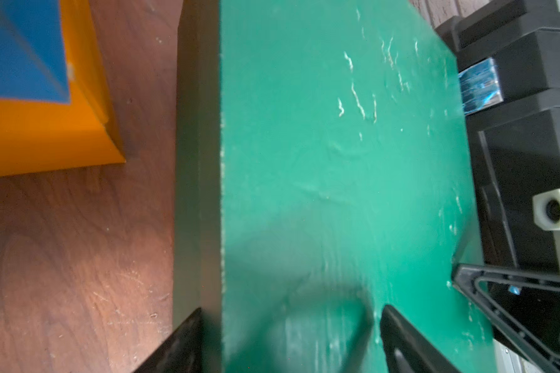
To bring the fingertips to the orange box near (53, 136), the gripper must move 10.8 centimetres to the left, 6.7 centimetres up and 3.2 centimetres forward.
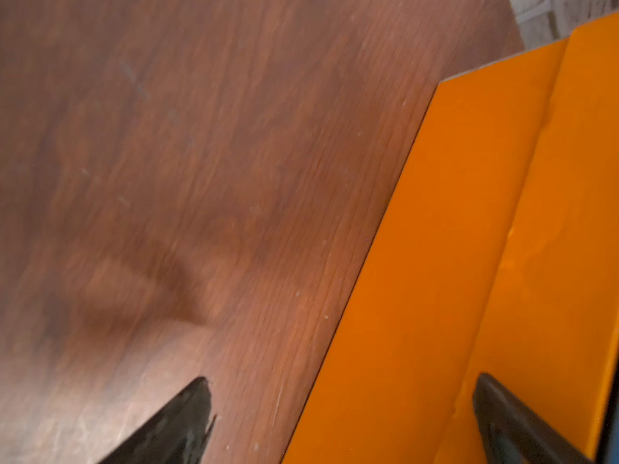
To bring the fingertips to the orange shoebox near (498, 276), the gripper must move 6.4 centimetres to the right, 2.2 centimetres up and 2.9 centimetres forward.
